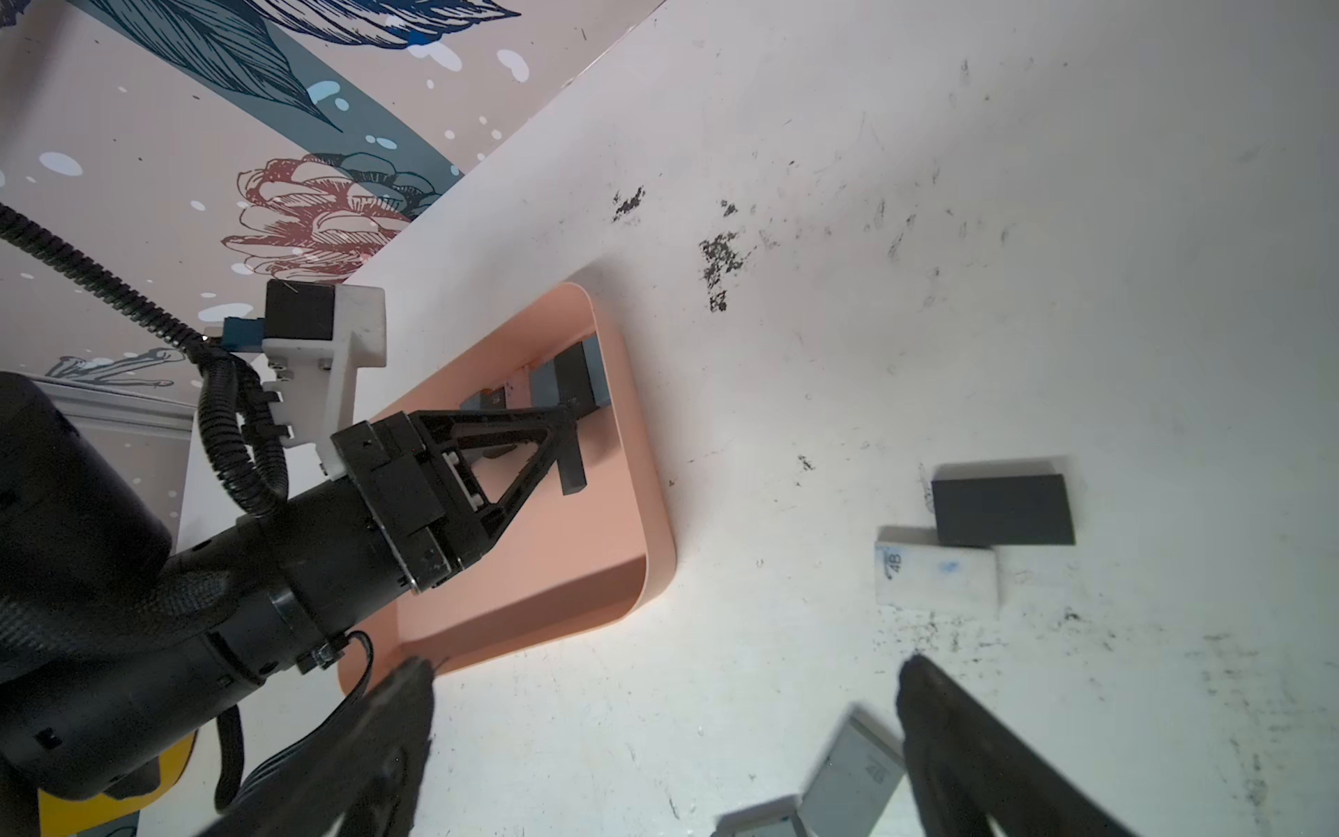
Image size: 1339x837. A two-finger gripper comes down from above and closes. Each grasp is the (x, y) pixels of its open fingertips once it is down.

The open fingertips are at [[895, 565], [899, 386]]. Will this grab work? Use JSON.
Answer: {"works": false, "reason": "finger_hits_object"}

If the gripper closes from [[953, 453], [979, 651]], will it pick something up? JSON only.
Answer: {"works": true}

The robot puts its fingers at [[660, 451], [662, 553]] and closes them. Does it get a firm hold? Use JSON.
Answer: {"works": false, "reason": "too_narrow"}

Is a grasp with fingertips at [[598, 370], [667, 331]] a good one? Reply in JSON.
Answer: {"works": false, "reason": "off_balance"}

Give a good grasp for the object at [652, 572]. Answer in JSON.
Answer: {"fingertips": [[621, 511], [680, 395]]}

